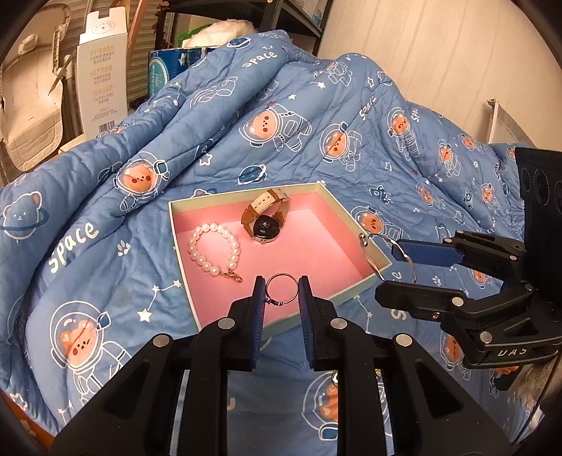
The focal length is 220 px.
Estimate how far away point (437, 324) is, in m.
0.214
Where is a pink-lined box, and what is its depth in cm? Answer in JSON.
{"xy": [317, 244], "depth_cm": 27.3}
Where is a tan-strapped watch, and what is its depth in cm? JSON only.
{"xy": [264, 228], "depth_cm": 25.7}
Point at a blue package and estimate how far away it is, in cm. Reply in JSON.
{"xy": [167, 64], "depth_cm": 32.8}
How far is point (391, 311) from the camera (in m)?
0.221
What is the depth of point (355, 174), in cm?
39.9
